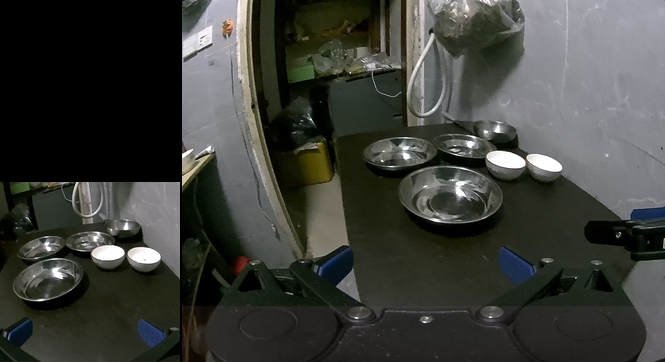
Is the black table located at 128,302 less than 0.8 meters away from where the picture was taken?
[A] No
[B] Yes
B
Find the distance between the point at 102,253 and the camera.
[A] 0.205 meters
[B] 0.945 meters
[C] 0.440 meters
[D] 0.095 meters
C
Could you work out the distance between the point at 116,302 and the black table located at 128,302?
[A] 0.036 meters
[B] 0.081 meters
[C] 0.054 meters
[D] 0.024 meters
D
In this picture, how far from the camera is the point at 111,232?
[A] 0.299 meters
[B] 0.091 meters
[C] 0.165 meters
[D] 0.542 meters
D
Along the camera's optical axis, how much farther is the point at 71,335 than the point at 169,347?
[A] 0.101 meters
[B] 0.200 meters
B
